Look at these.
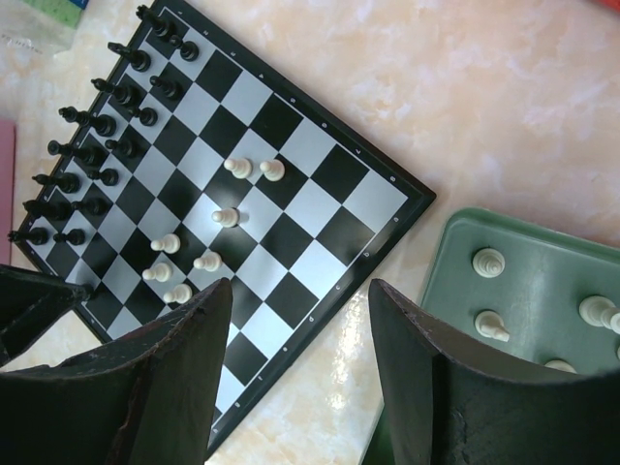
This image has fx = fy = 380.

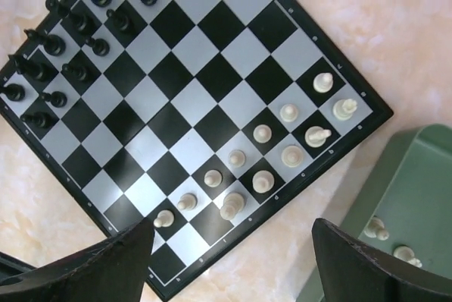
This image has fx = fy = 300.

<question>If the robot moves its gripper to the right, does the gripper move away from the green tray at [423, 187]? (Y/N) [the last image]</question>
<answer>N</answer>
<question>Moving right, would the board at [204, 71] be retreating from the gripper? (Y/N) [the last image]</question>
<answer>N</answer>
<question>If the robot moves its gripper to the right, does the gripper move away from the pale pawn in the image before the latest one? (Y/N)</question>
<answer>Y</answer>
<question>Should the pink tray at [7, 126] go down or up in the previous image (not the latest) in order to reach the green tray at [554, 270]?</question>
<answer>down</answer>
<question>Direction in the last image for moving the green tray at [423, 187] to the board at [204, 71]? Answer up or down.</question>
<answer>up</answer>
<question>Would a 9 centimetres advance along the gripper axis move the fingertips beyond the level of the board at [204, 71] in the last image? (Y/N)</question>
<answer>N</answer>
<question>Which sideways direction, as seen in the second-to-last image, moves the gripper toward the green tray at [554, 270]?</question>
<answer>right</answer>
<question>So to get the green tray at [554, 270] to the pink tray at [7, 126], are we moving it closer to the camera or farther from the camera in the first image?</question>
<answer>farther</answer>
